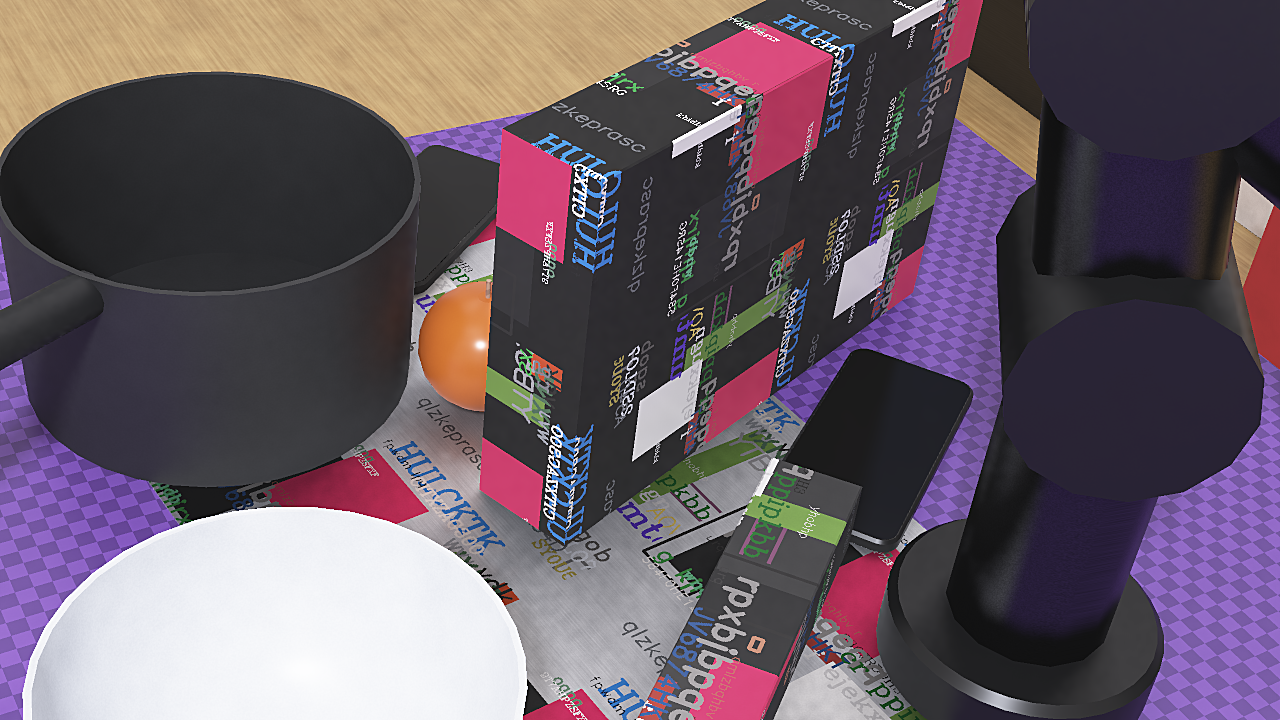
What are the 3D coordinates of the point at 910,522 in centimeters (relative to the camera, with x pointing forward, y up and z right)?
(88.5, -8.0, 13.4)

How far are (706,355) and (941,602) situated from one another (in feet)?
0.550

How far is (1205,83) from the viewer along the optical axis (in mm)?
581

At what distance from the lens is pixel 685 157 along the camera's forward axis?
76.5 centimetres

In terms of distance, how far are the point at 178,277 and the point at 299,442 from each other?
172 mm

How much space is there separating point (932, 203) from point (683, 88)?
0.261 metres

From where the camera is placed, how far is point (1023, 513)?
0.727 meters

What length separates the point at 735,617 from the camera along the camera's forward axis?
2.510 feet

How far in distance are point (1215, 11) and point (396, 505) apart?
1.492ft

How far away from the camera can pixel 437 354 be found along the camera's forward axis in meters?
0.886

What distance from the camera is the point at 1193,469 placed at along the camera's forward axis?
2.215ft

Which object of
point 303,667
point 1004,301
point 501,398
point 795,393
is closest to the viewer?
point 1004,301

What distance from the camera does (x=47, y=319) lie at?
757 mm

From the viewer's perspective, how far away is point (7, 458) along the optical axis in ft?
2.812

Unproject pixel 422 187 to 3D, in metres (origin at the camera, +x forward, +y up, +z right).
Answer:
(1.065, 0.103, -0.130)

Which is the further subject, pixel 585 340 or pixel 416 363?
pixel 416 363
